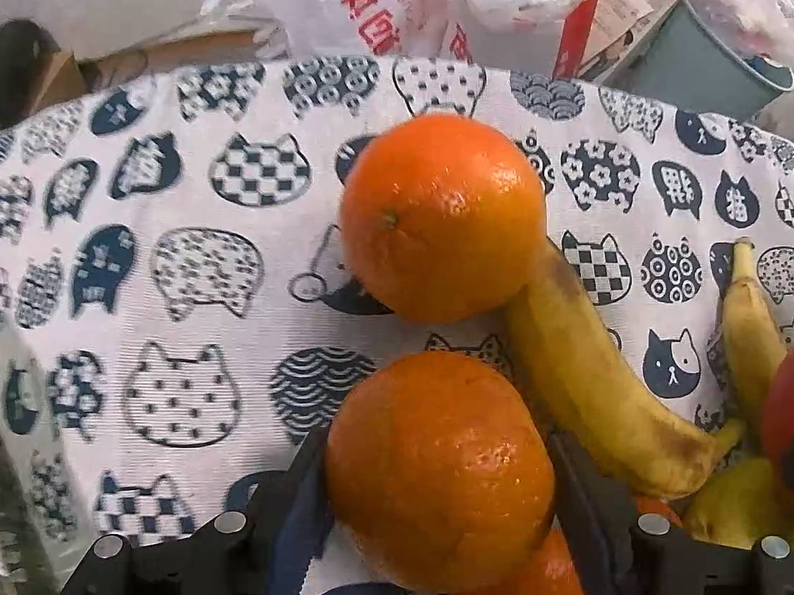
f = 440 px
Measure the width of the small orange seen at <443, 203> from the image. Give it in cm. Digits only.
6
Which one's further back, the banana seen at <754, 345> or the grey bin seen at <686, 67>?
grey bin
How far into the scene is the small orange seen at <443, 203>, counting from the camera in cm? Digits only.
12
